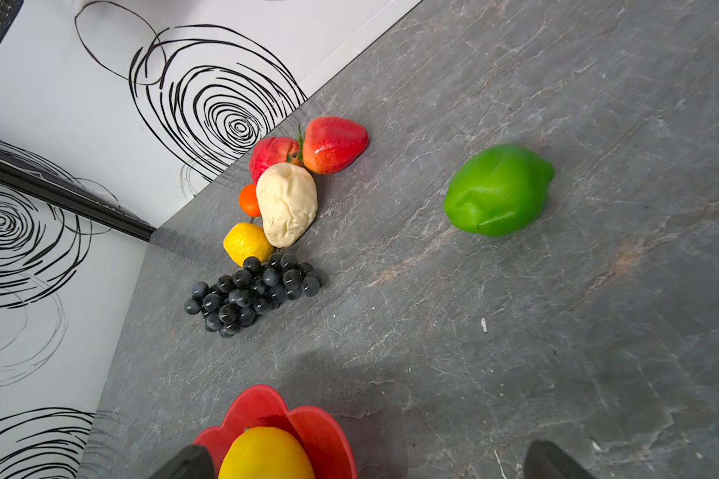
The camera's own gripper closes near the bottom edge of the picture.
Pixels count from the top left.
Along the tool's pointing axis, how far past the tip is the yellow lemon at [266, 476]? 0.080 m.
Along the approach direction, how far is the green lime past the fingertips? 0.138 m.
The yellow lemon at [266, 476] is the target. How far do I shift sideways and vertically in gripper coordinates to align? Left 0.070 m, down 0.129 m.
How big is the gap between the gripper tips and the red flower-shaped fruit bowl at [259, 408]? 0.205 m.
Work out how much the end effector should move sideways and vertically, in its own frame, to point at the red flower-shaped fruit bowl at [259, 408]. Left 0.089 m, down 0.128 m.
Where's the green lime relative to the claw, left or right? Right.
